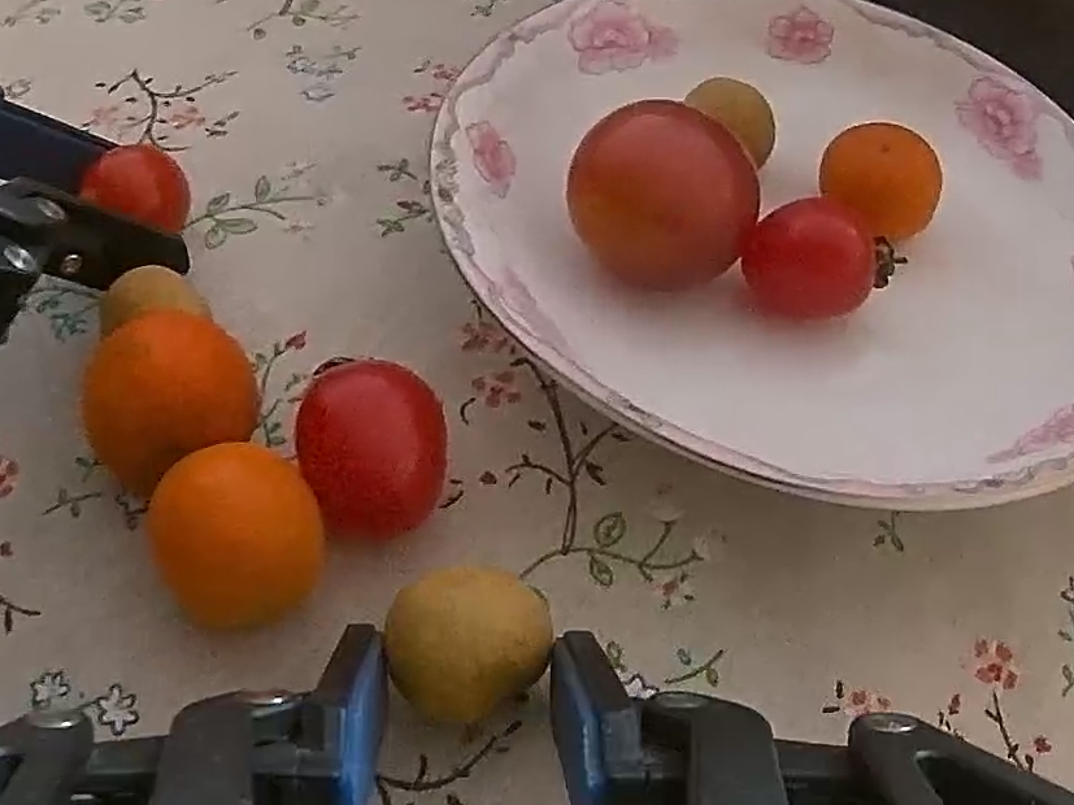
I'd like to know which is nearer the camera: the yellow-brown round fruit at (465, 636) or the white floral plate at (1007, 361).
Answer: The yellow-brown round fruit.
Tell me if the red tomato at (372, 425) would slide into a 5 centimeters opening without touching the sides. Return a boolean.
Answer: True
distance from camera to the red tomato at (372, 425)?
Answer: 17.9 centimeters.
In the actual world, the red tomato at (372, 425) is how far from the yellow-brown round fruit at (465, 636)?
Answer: 5.3 centimeters.
